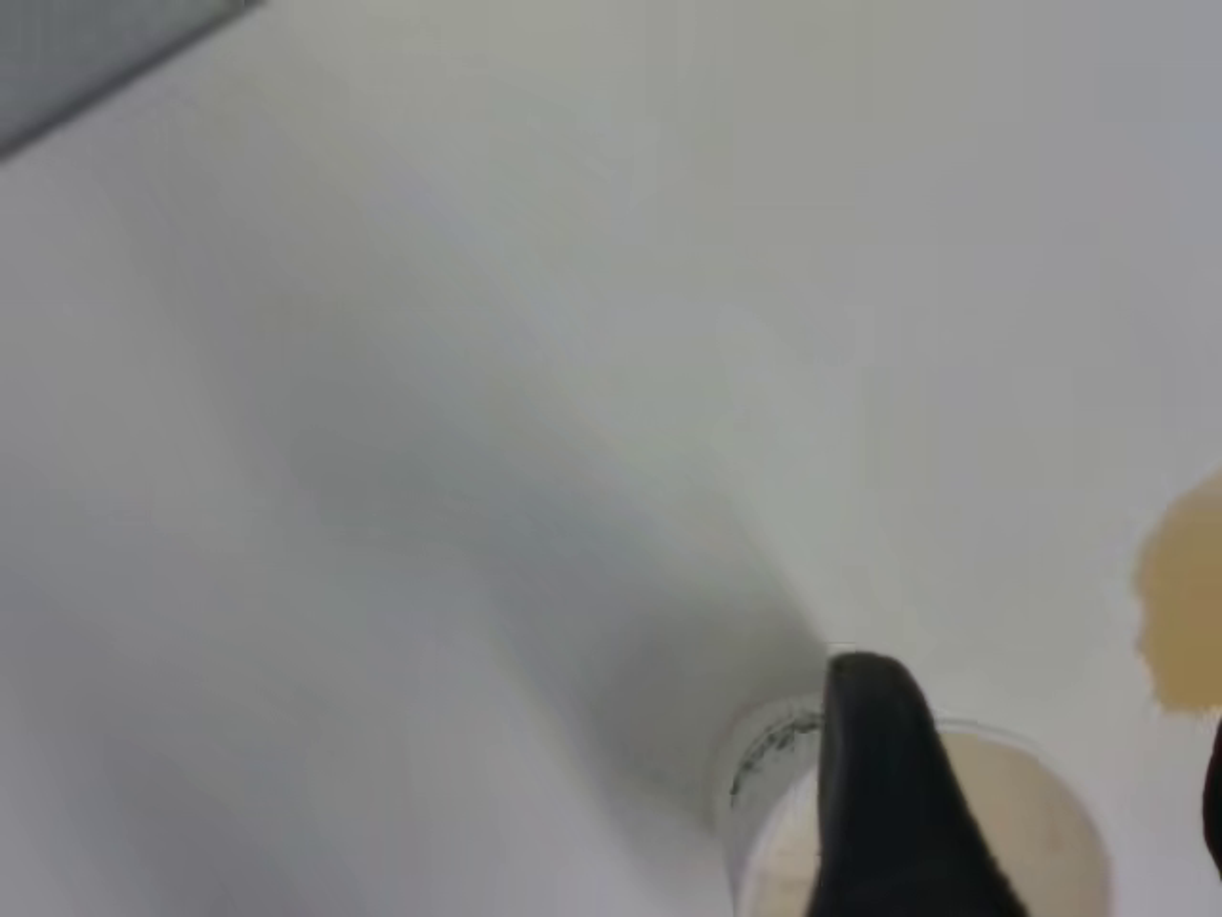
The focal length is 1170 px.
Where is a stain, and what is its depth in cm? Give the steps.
Position in the image: (1182, 612)
Edges: (1178, 499), (1178, 711)
Span in pixels = 711 - 499 = 212 px
Physical span: about 7.2 cm
Distance from the camera = focal length * physical span / span in pixels = 1170 * 7.2 / 212 = 39.7 cm
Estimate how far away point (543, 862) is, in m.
0.389
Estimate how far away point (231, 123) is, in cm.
36.5
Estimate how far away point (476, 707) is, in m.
0.386
